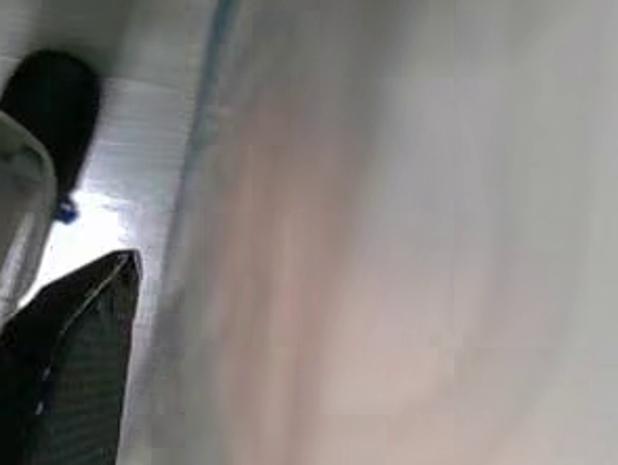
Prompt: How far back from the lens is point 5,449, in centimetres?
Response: Around 7.5 centimetres.

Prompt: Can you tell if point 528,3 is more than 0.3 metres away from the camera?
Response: nope

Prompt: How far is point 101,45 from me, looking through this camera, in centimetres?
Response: Maybe 61.9 centimetres.

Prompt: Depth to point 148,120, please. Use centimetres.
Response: It's 64.8 centimetres away.

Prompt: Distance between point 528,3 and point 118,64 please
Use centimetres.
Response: It's about 45.5 centimetres.

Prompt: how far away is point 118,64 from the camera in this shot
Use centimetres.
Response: 62.4 centimetres.

